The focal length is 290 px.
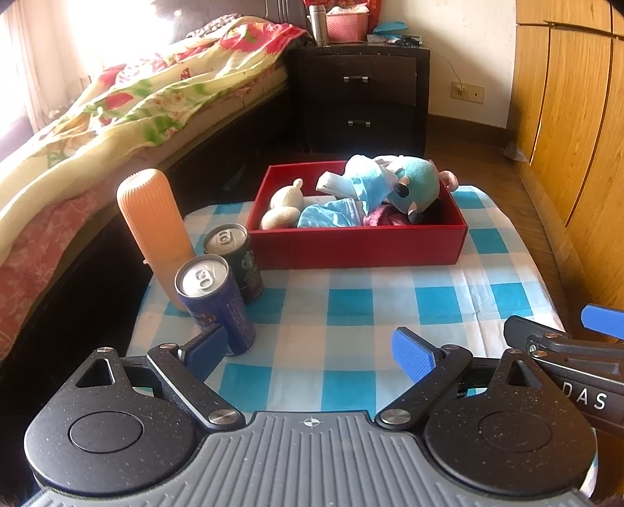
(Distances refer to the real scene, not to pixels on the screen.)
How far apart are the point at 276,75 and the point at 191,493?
113.6 centimetres

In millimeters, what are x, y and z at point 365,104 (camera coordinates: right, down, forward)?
(207, -606, 989)

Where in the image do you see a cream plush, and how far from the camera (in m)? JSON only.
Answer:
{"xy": [283, 203], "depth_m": 0.382}

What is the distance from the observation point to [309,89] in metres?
1.008

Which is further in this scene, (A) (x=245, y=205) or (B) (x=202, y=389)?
(A) (x=245, y=205)

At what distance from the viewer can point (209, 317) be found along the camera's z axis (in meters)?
0.253

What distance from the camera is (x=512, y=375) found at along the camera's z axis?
0.249 feet

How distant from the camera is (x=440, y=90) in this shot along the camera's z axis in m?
1.157

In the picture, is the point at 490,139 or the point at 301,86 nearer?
the point at 301,86

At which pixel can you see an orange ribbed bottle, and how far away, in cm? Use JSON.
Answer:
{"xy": [154, 230], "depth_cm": 26.4}

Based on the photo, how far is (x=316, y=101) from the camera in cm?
104.0

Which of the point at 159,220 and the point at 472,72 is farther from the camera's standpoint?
the point at 472,72

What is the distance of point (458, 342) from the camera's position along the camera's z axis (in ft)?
0.958

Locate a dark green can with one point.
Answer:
(234,259)

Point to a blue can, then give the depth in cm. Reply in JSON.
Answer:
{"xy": [215, 306], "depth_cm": 24.6}

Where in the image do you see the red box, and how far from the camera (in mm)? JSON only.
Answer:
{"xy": [359, 244], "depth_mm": 354}

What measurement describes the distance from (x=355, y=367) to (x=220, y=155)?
683 millimetres

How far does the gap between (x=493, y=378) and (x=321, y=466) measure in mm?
57

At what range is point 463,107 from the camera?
46.00 inches

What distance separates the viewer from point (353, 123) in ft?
3.503

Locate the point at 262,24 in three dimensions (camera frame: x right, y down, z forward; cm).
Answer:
(-20.5, -101.0, 91.8)

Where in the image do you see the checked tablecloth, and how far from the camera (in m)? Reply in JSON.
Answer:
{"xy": [351, 308], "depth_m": 0.344}

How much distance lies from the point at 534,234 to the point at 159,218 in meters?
1.036
